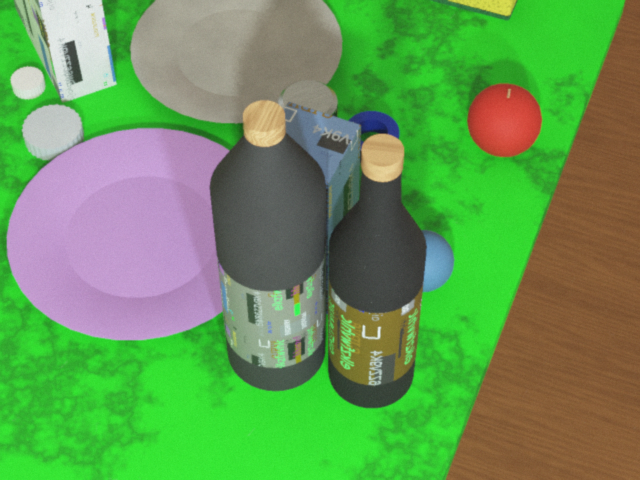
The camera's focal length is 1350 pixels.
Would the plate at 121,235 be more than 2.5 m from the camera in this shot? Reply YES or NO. NO
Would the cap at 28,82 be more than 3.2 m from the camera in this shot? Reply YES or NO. NO
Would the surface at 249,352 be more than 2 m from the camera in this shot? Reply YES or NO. NO
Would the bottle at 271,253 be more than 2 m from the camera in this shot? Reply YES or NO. NO
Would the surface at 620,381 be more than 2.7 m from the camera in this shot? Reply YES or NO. NO
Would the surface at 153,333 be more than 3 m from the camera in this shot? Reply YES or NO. NO
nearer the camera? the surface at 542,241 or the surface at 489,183 the surface at 489,183
